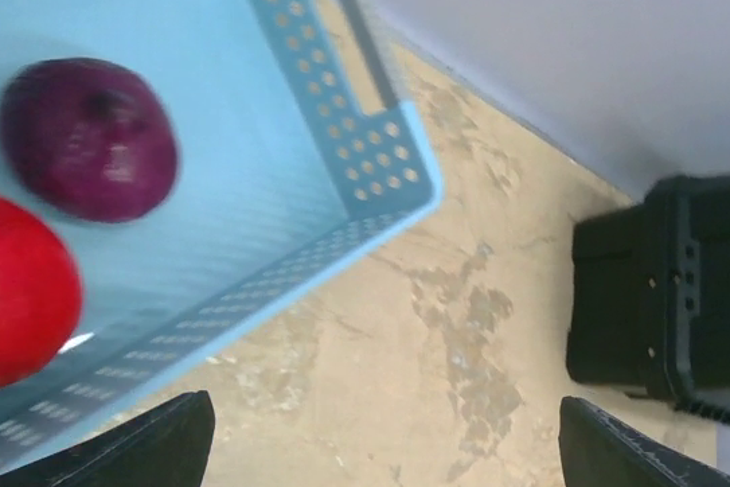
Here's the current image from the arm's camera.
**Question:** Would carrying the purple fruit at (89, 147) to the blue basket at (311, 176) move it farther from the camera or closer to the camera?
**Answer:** farther

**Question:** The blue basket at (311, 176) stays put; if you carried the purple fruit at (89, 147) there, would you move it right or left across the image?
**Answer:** right

